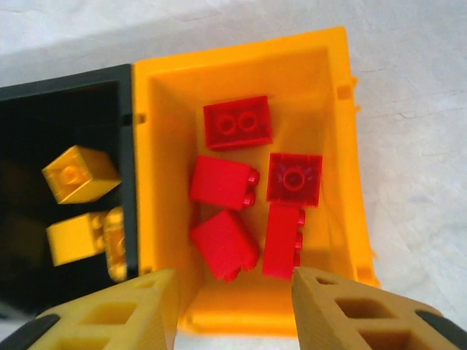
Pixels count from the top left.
Is the width of the red lego @ (236, 124) smaller than 10 cm? -> yes
hey, in this photo is the yellow lego @ (83, 174) on the left or right side of the red lego @ (236, 124)? -> left
